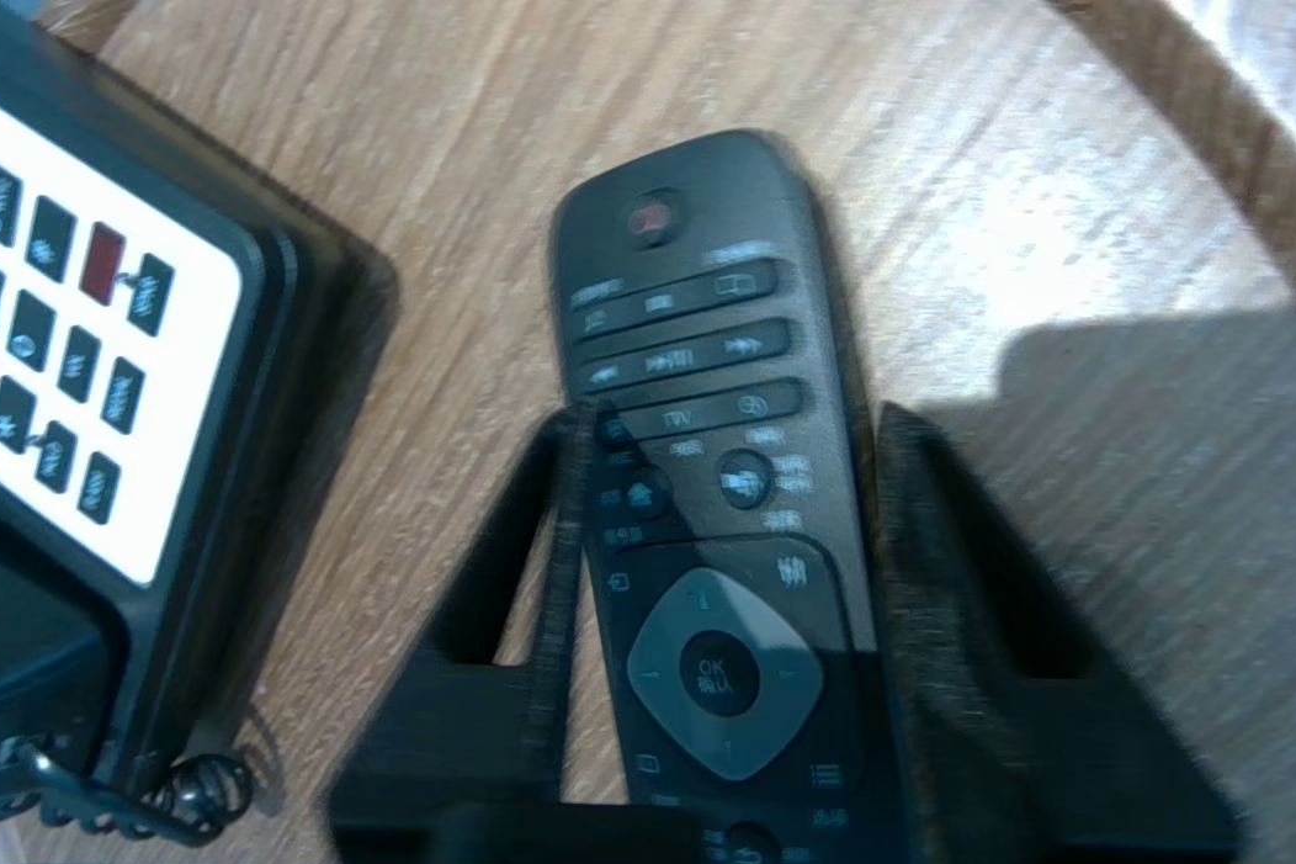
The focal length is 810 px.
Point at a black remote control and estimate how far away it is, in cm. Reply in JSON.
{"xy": [696, 322], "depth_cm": 11.7}
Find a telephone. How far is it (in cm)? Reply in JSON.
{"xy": [110, 279], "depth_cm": 15.3}
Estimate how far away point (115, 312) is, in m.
0.155
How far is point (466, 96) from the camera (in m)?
0.159
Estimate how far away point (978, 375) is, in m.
0.128
